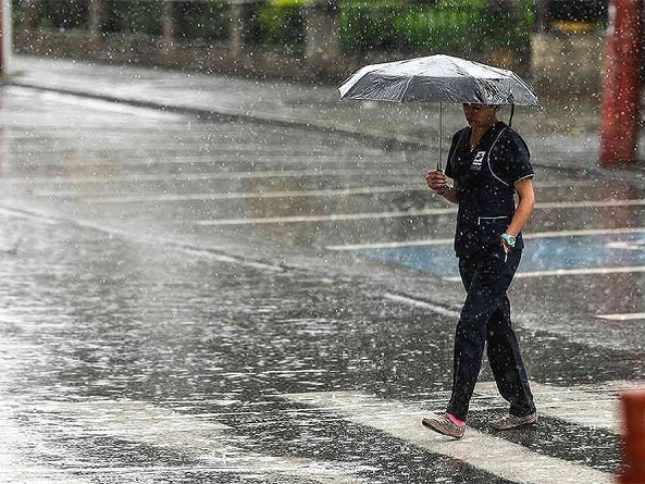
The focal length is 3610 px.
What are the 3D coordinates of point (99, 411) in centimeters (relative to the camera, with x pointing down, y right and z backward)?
(84, -110, -1777)

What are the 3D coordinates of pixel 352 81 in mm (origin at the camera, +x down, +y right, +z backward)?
(-793, 150, -17770)

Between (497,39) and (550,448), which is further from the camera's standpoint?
(497,39)

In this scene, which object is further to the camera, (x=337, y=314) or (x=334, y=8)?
(x=334, y=8)

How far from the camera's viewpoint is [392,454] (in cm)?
1614

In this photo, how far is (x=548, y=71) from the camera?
5680 cm

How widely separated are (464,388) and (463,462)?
3.42 ft

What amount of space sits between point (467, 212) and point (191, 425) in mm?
1680

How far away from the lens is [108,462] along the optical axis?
15.7 m

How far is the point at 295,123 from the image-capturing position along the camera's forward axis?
5065 centimetres

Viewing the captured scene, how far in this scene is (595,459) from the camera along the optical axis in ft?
52.1

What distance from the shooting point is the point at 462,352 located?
17041mm

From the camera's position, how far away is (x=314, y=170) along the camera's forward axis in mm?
40950

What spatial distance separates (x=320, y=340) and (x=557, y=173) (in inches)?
753

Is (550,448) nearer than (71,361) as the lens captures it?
Yes

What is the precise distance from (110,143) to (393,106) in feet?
29.6

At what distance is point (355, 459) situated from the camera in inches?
627

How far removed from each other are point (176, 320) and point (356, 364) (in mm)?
2962

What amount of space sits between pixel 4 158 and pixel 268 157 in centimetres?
345

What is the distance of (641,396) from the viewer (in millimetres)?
8567

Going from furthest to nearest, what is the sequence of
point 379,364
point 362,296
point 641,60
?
point 641,60 → point 362,296 → point 379,364

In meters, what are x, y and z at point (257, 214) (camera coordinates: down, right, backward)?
(-0.25, -0.60, -33.44)

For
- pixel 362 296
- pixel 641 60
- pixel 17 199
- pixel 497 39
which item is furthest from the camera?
pixel 497 39
